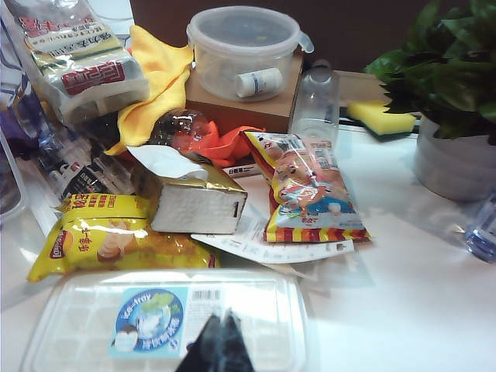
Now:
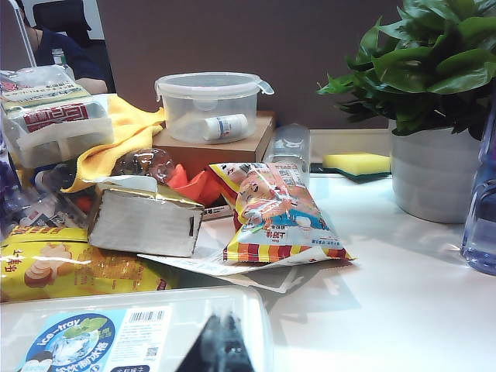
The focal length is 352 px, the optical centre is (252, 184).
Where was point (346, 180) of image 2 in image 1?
[369, 136]
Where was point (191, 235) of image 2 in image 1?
[235, 216]
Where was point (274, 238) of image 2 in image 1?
[308, 223]
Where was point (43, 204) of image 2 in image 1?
[78, 148]
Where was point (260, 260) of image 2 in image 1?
[293, 239]
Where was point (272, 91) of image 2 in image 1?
[312, 49]
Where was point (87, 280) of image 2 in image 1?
[150, 256]
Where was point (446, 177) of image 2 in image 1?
[468, 167]
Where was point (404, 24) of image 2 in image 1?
[472, 22]
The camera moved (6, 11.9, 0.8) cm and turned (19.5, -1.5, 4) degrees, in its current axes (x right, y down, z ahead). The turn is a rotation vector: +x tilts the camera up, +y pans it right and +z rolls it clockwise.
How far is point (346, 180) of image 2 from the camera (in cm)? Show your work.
Match in image 1: (369, 136)
Lens distortion: small
Corrected for the turn = (369, 136) rotated by (-19.5, 1.5, -4) degrees = (381, 248)
Shift in y = 248 − 180 = 68 px
Pixels from centre = 248 − 184 = 64 px
Depth = (focal length × move down − pixels from centre × move ahead) ÷ shift = (352 × 11.9 − 64 × 0.8) ÷ 68 = (4188.8 − 51.2) ÷ 68 = 4137.6 ÷ 68 = 60.8 cm
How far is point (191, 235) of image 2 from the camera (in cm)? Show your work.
Match in image 1: (235, 216)
Lens distortion: small
Corrected for the turn = (235, 216) rotated by (-19.5, 1.5, -4) degrees = (250, 347)
Shift in y = 347 − 235 = 112 px
Pixels from centre = 347 − 184 = 163 px
Depth = (focal length × move down − pixels from centre × move ahead) ÷ shift = (352 × 11.9 − 163 × 0.8) ÷ 112 = (4188.8 − 130.4) ÷ 112 = 4058.4 ÷ 112 = 36.2 cm
